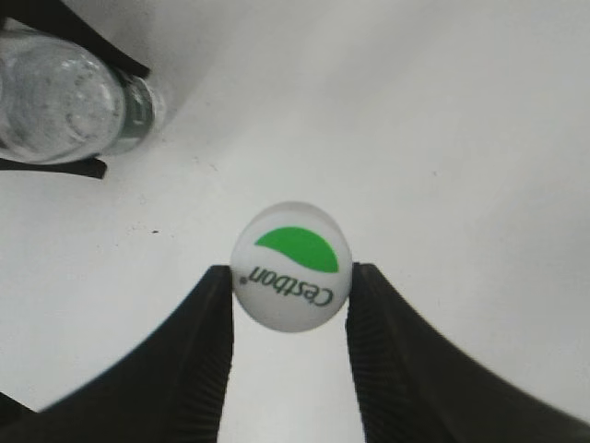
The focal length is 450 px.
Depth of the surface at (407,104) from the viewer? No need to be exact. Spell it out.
Thirty centimetres.
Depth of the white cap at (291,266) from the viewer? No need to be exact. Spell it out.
Eleven centimetres.
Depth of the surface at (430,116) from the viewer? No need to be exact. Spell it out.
Thirty centimetres.
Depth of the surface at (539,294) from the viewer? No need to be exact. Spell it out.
Thirty-two centimetres.
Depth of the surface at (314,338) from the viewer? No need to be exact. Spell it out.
Thirty-three centimetres.
